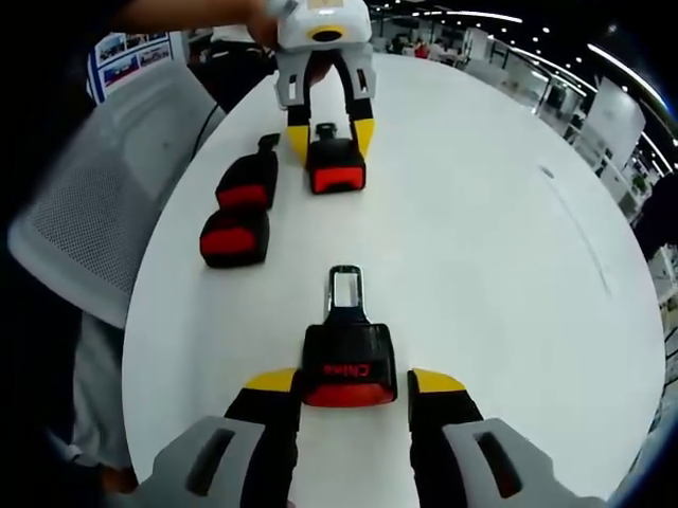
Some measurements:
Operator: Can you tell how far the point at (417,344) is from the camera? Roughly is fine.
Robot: 14 centimeters from the camera.
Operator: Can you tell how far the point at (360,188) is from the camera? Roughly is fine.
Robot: 20 centimeters from the camera.
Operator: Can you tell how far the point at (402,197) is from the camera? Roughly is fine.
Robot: 21 centimeters from the camera.
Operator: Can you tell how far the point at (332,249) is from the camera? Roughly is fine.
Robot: 18 centimeters from the camera.
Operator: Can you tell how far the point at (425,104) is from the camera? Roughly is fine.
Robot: 37 centimeters from the camera.
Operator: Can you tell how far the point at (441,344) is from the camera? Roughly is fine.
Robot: 14 centimeters from the camera.
